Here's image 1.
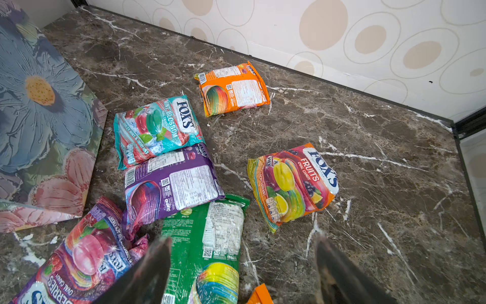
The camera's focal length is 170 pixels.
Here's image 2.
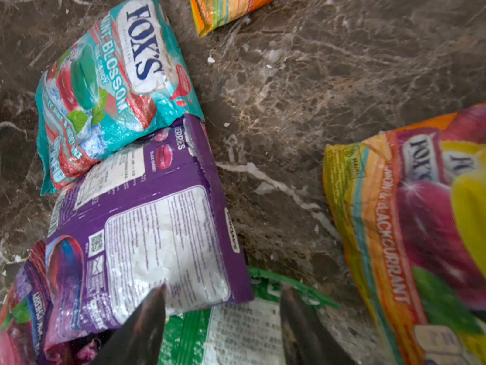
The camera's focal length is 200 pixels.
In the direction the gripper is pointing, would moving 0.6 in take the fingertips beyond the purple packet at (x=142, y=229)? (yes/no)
No
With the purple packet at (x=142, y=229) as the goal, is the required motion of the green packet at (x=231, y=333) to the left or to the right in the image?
left
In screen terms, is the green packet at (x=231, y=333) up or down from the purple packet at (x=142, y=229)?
down
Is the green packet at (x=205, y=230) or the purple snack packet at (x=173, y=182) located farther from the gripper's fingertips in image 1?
purple snack packet
